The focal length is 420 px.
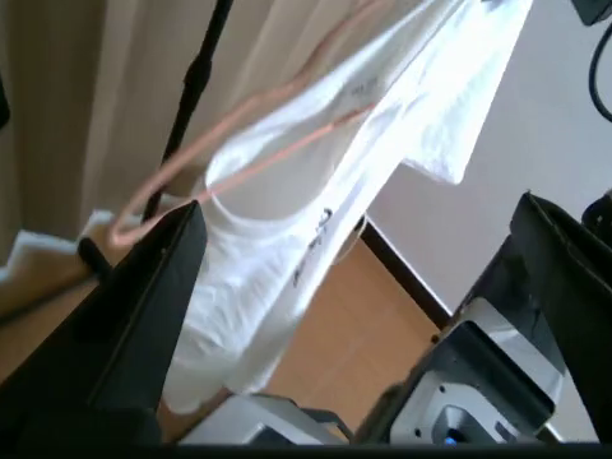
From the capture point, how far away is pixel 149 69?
2.948ft

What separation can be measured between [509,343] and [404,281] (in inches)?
48.64

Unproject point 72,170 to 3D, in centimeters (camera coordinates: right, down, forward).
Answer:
(-52.8, -13.5, 96.3)

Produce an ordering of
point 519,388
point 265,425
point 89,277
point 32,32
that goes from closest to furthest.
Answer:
point 519,388
point 32,32
point 265,425
point 89,277

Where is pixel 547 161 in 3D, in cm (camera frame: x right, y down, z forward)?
(72.0, -20.4, 117.6)

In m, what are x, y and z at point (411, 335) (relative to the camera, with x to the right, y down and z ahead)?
(0.430, 0.431, 1.650)

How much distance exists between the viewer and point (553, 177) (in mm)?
1180

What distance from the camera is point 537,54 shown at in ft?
3.619

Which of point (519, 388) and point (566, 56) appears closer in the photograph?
point (519, 388)

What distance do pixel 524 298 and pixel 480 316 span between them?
0.105m

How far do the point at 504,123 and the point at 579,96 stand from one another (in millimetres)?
208

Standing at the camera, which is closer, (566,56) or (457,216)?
(566,56)

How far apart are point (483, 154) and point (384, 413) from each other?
1.087 metres

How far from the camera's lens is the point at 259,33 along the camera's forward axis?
3.138 ft

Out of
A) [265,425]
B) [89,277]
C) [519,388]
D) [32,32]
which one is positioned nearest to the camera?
[519,388]

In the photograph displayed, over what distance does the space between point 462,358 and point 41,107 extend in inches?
33.50

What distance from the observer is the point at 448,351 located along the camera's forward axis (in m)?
0.487

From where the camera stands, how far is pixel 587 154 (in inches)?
43.56

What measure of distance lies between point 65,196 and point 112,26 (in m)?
0.500

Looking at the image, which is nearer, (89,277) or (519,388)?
(519,388)

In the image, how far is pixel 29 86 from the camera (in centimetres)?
76.1

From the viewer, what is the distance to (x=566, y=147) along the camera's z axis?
3.704 feet

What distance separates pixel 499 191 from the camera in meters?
1.305
